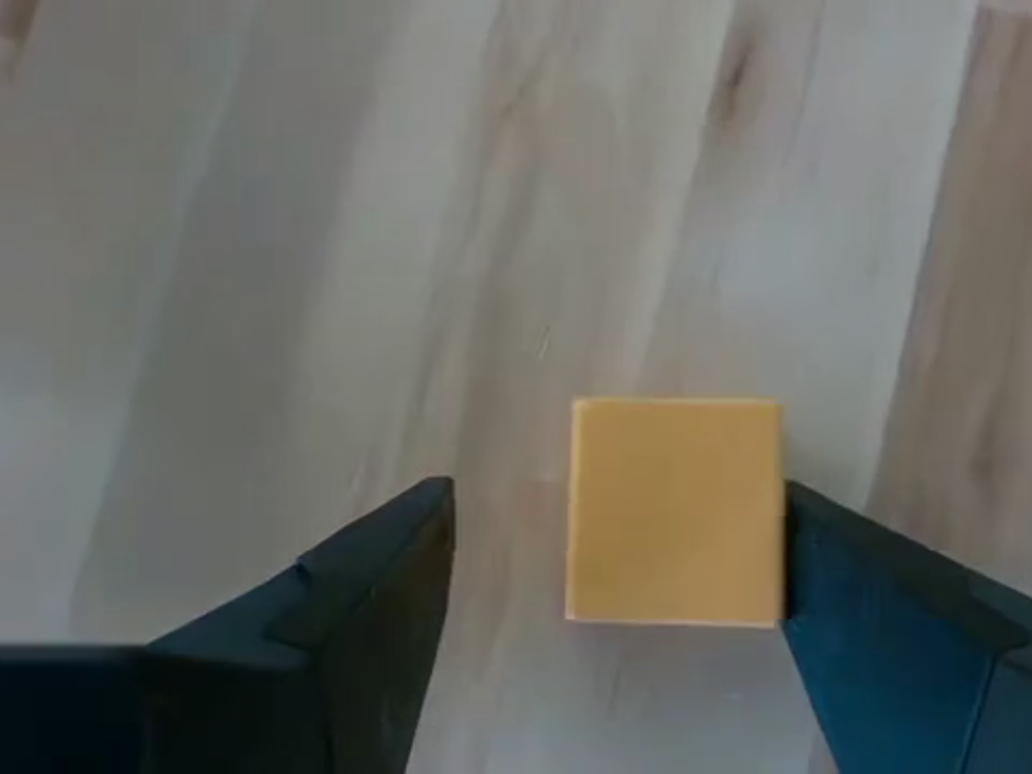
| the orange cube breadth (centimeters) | 3 |
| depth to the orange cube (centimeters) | 10 |
